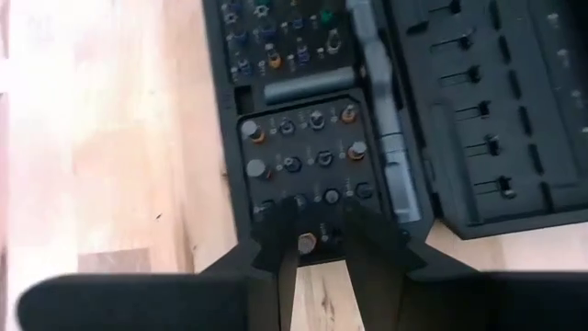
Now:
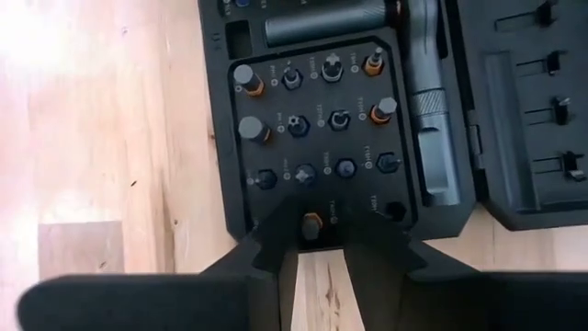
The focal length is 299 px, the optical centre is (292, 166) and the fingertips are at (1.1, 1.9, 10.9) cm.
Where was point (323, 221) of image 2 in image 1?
[316, 239]
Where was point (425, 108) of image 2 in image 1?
[389, 147]
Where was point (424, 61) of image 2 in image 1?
[386, 112]
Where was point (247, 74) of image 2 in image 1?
[252, 126]
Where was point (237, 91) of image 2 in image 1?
[244, 139]
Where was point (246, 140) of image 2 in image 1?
[252, 177]
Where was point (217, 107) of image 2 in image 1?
[228, 151]
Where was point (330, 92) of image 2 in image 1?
[316, 137]
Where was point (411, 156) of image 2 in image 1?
[381, 185]
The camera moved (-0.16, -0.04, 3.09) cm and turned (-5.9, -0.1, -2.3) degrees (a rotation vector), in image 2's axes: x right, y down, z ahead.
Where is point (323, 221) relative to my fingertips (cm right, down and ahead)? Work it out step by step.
Same point in image 1: (316, 239)
Lens distortion: small
With the camera's turn undone = (316, 239) rotated by (5.9, 0.1, 2.3) degrees = (314, 208)
Disparity in y = 208 - 221 = -13 px
Pixels from centre = 208 - 166 = 42 px
Depth = (focal length * move down - pixels from centre * move ahead) / disparity = (299 * (-0.04) - 42 * 3.09) / (-13) = (-11.96 - 129.78) / (-13) = -141.74 / (-13) = 10.9 cm
Right of the camera = (x - centre x) * depth / focal length = (323 - 292) * 10.9 / 299 = 1.1 cm
Down from the camera = (y - centre y) * depth / focal length = (221 - 166) * 10.9 / 299 = 2.0 cm
Offset = (right, down, depth) - fingertips = (1.1, 2.0, 10.9) - (1.1, 1.9, 10.9) = (0.0, 0.1, 0.0) cm
Between the fingers? yes
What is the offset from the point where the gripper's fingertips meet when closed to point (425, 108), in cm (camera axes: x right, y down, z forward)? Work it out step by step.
Same point in image 1: (389, 147)
Lens distortion: small
With the camera's turn undone = (389, 147) rotated by (5.9, 0.1, 2.3) degrees = (392, 120)
Disparity in x = 392 - 425 = -33 px
Pixels from centre = 392 - 292 = 100 px
Depth = (focal length * move right - pixels from centre * move ahead) / disparity = (299 * (-0.16) - 100 * 3.09) / (-33) = (-47.84 - 309) / (-33) = -356.84 / (-33) = 10.8 cm
Right of the camera = (x - centre x) * depth / focal length = (425 - 292) * 10.8 / 299 = 4.8 cm
Down from the camera = (y - centre y) * depth / focal length = (108 - 166) * 10.8 / 299 = -2.1 cm
Offset = (right, down, depth) - fingertips = (4.8, -2.1, 10.8) - (1.1, 1.9, 10.9) = (3.7, -4.0, -0.1) cm
Between the fingers? no
